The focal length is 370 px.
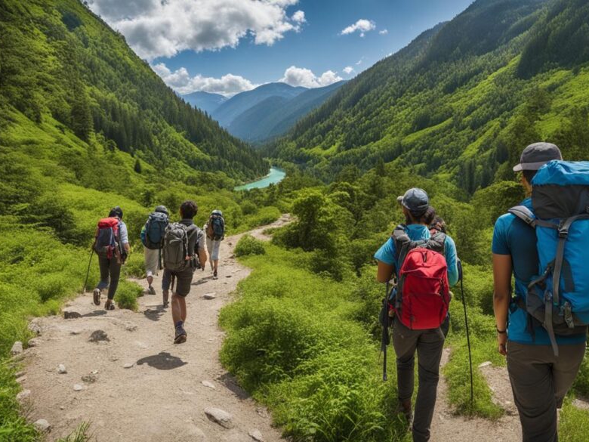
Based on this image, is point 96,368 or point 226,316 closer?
point 96,368

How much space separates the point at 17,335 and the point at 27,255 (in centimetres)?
993

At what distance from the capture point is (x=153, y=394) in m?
6.29

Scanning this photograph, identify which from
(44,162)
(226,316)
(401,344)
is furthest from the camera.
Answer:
(44,162)

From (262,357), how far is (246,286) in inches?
275

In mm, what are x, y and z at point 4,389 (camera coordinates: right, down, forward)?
(-3658, 2130, 4972)

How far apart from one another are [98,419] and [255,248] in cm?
1990

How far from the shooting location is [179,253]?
8.69 m

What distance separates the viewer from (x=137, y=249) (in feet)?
83.7

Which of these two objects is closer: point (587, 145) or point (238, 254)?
point (238, 254)

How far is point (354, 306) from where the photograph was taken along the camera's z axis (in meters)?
12.6

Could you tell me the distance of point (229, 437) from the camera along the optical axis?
17.8 ft

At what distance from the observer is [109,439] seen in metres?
4.92

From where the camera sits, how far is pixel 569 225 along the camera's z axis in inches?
118

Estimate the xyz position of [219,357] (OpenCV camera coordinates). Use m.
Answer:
(-1.64, 3.02, 8.38)

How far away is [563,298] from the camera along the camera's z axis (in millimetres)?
3024

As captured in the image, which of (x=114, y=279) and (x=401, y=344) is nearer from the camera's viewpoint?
(x=401, y=344)

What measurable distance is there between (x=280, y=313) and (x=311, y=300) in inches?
183

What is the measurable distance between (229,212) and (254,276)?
118ft

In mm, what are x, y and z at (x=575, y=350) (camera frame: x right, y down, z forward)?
(2610, 1201, 3314)

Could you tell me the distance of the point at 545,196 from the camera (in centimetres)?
318

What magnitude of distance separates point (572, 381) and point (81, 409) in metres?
6.21

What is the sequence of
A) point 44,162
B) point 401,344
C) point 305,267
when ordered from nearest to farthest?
point 401,344
point 305,267
point 44,162
